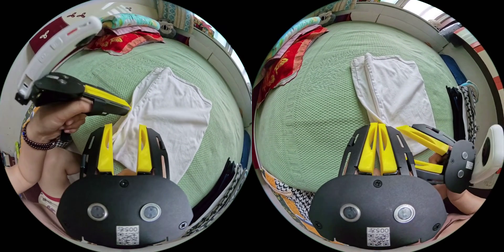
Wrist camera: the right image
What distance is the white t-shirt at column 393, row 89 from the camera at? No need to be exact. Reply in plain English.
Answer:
The camera is separated from the white t-shirt at column 393, row 89 by 22 cm.
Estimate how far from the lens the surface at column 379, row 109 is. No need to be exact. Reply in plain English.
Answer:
The distance between the camera and the surface at column 379, row 109 comes out to 19 cm.
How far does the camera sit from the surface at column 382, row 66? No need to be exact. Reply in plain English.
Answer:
The surface at column 382, row 66 sits 21 cm from the camera.
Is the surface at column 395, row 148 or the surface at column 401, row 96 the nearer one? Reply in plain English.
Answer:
Comparing the surface at column 395, row 148 with the surface at column 401, row 96, the nearer to the camera is the surface at column 395, row 148.
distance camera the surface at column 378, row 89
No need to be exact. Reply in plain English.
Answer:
Relative to the camera, the surface at column 378, row 89 sits at a depth of 20 cm.
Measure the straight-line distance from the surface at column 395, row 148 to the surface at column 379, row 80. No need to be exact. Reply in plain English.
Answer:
The real-world distance between the surface at column 395, row 148 and the surface at column 379, row 80 is approximately 22 cm.
